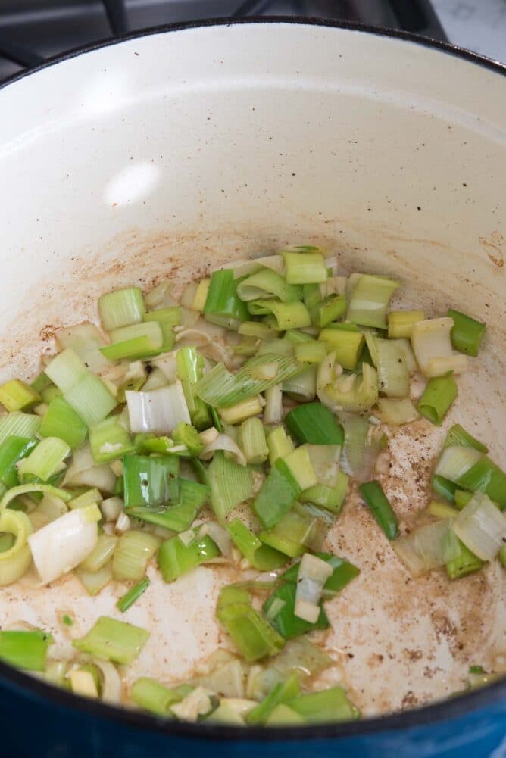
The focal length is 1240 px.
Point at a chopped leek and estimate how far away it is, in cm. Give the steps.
Pixel: (245, 379)
Opposite edges: (198, 394), (301, 363)
Span in pixels = √((301 − 198)² + (394 − 363)²) = 108 px
True span ≈ 4.3 cm
Distance = focal length × true span ÷ span in pixels = 1240 × 4.3 ÷ 108 = 49.4 cm
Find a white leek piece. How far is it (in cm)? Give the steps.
Pixel: (64, 543)
Opposite edges: (37, 571), (98, 507)
Span in pixels = √((98 − 37)² + (571 − 507)²) = 88 px
True span ≈ 3.3 cm
Distance = focal length × true span ÷ span in pixels = 1240 × 3.3 ÷ 88 = 46.5 cm
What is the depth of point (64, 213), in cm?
50.3
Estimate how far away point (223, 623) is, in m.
0.46
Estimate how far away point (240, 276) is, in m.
0.53
